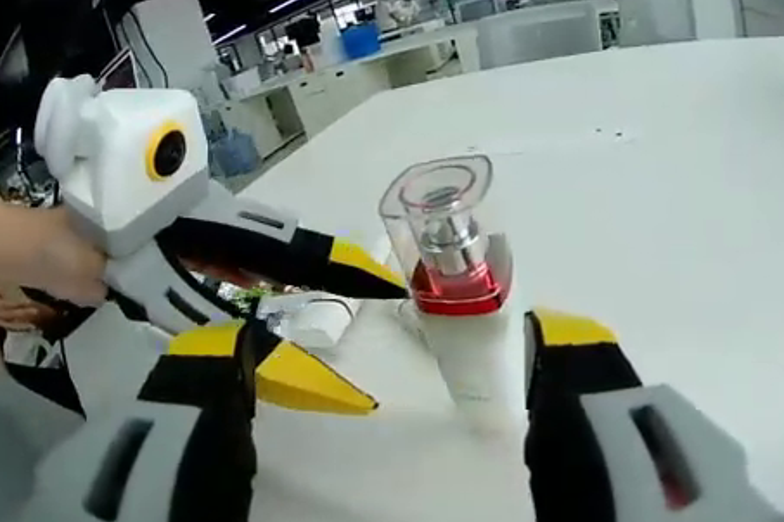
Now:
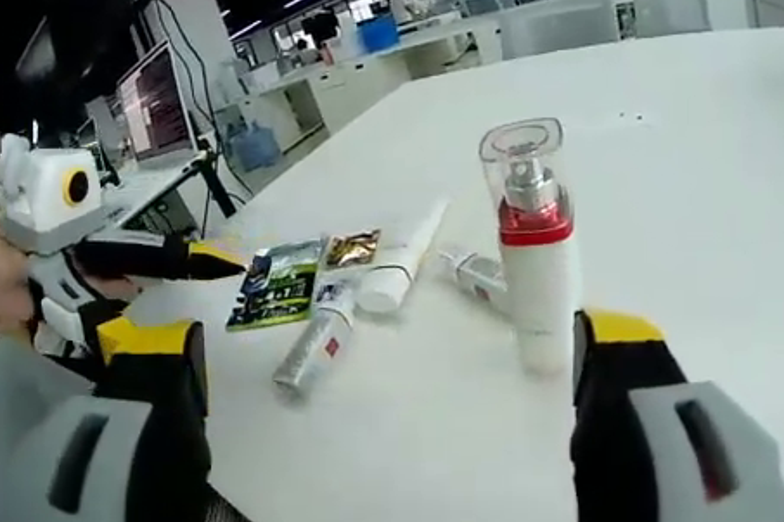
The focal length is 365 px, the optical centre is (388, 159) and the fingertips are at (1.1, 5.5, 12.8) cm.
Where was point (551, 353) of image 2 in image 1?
[492, 415]
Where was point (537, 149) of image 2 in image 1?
[459, 199]
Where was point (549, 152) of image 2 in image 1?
[475, 202]
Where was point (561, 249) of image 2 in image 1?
[495, 318]
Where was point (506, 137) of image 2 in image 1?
[417, 183]
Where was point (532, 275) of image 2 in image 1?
[463, 344]
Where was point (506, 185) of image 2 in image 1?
[420, 246]
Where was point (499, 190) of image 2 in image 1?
[412, 252]
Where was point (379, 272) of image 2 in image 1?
[318, 305]
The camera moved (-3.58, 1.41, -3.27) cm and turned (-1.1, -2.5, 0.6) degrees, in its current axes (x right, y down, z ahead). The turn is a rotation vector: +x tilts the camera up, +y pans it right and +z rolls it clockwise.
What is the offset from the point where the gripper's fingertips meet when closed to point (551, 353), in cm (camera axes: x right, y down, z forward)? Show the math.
Match in image 1: (492, 415)
Lens distortion: too large to triangulate
Depth ~ 18.6 cm
Right of the camera ~ 10.1 cm
Down from the camera ~ 12.0 cm
Offset = (right, down, depth) - fingertips = (10.1, 12.0, 18.6) - (1.1, 5.5, 12.8) = (9.0, 6.5, 5.8) cm
Is that point where the fingertips would close? no
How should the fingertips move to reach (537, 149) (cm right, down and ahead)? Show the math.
Match in image 1: (459, 199)
Lens distortion: too large to triangulate
Depth ~ 14.7 cm
Right of the camera ~ 6.4 cm
Down from the camera ~ -0.4 cm
Offset = (right, down, depth) - fingertips = (6.4, -0.4, 14.7) - (1.1, 5.5, 12.8) = (5.3, -5.9, 1.9) cm
Is that point where the fingertips would close? no
